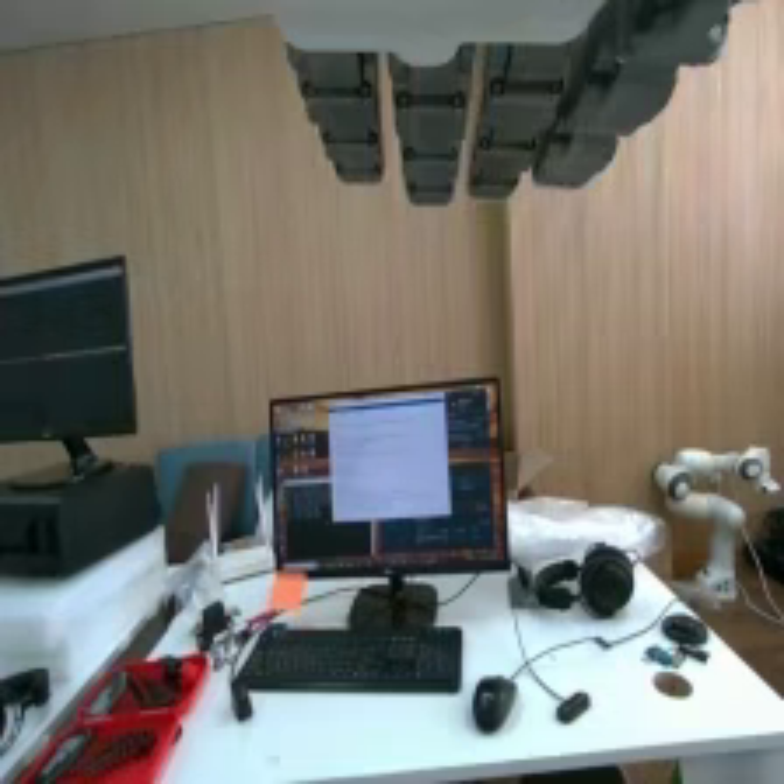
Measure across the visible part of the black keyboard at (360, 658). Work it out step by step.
True size ≈ 43.3 cm
Endpoints: (250, 656), (460, 661)
Size in the image = √((460 - 250)² + (661 - 656)²) = 210 px
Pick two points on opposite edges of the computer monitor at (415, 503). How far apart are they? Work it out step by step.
True size ≈ 52.5 cm
Endpoints: (273, 511), (501, 499)
Size in the image = √((501 - 273)² + (511 - 499)²) = 228 px
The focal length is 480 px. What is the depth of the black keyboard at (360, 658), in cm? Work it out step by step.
Depth = focal length × true size / size in the image = 480 × 43.3 / 210 = 99.0 cm
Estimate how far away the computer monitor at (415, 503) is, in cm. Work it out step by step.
Depth = focal length × true size / size in the image = 480 × 52.5 / 228 = 110.5 cm
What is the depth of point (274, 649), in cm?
100.7
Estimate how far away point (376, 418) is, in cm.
110.4
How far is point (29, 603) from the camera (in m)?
1.00
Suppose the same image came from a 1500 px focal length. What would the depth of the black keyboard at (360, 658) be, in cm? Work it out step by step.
Depth = focal length × true size / size in the image = 1500 × 43.3 / 210 = 309.3 cm
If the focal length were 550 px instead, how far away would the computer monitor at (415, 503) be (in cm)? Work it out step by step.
Depth = focal length × true size / size in the image = 550 × 52.5 / 228 = 126.6 cm
